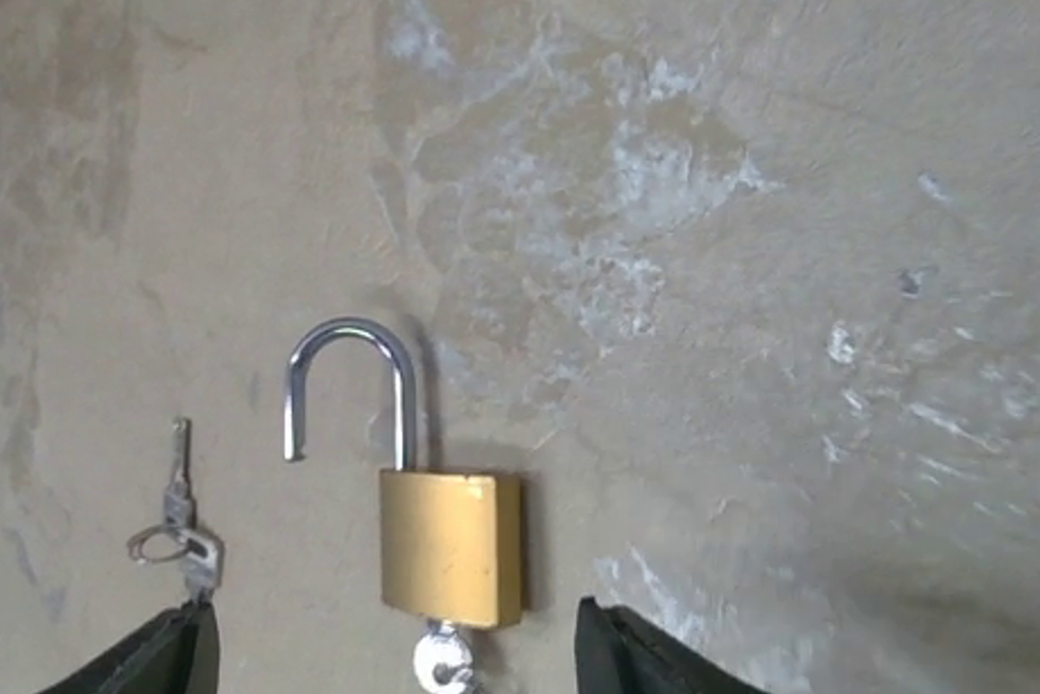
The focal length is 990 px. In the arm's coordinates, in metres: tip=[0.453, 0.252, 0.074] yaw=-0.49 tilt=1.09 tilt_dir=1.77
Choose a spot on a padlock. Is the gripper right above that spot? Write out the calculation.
Padlock: at (451, 514)
Going straight down, the gripper lands at: (632, 554)
Error right in the picture ≈ -0.037 m
Error up in the picture ≈ 0.005 m
Picture right, in the arm's axes = (cos(yaw), sin(yaw)) = (cos(-0.49), sin(-0.49)) = (0.882, -0.471)
Picture up, in the arm's axes = (-sin(yaw), cos(yaw)) = (0.471, 0.882)
Move = error right · picture right + error up · picture up = -0.037 · (0.882, -0.471) + 0.005 · (0.471, 0.882) = (-0.030, 0.022) m
Target = tip + move = (0.453, 0.252) + (-0.030, 0.022) = (0.423, 0.274) m
Distance to move = √((-0.030)² + 0.022²) = 0.037 m
Lined up (within 0.02 m)? 0.037 ≥ 0.02, so no
